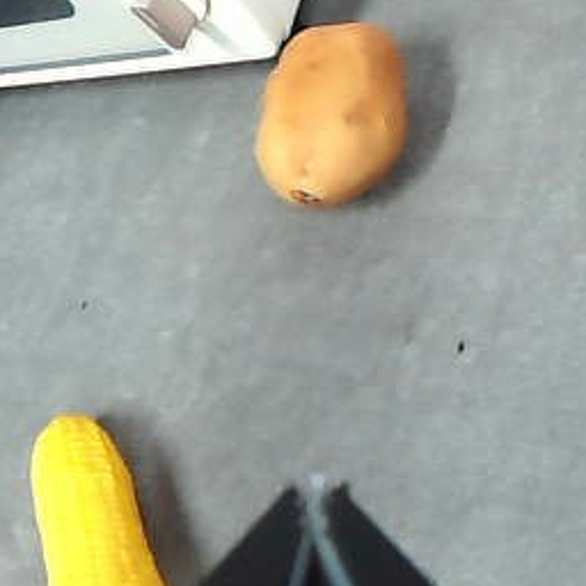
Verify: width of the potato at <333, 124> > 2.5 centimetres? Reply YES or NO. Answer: YES
